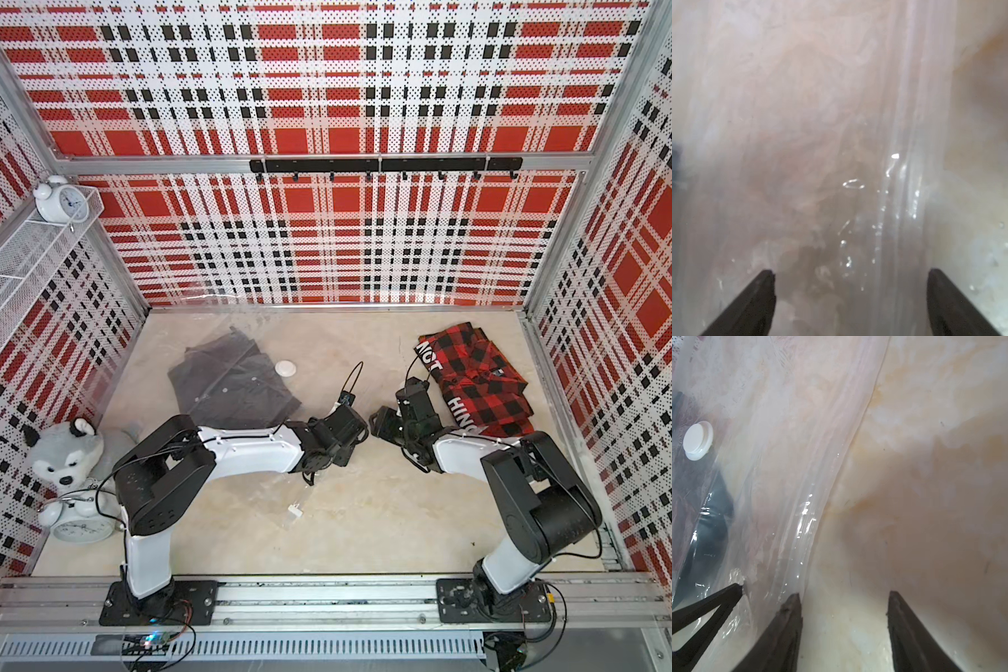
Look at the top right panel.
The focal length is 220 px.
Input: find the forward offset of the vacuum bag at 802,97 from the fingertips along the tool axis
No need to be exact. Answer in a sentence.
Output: For the fingertips to be even with the vacuum bag at 802,97, the arm must advance 7 cm.
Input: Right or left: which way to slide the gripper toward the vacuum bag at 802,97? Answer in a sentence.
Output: Relative to the end effector, the vacuum bag at 802,97 falls on the left.
